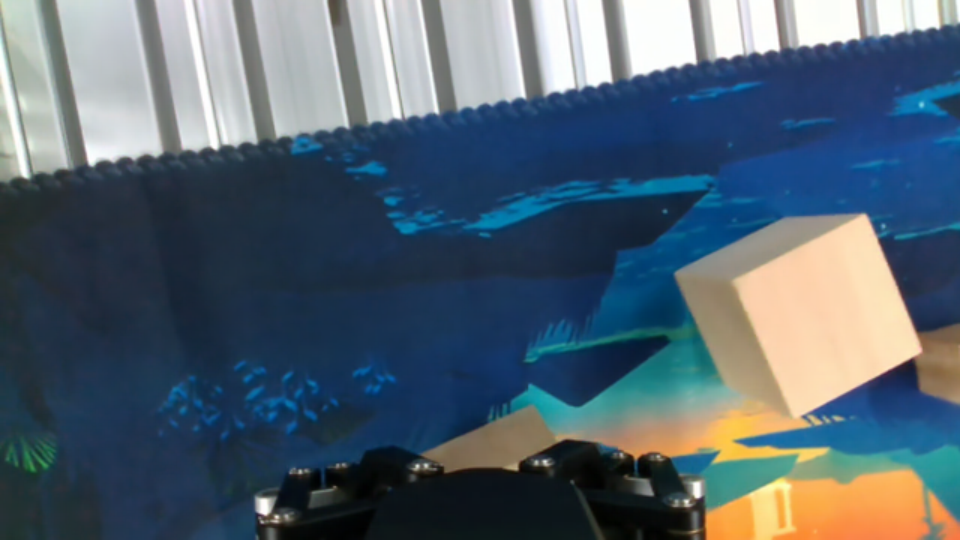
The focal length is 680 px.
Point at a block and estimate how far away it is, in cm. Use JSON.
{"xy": [791, 294], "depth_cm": 26.1}
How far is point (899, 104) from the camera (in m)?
0.321
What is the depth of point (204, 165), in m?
0.296
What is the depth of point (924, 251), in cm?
32.7
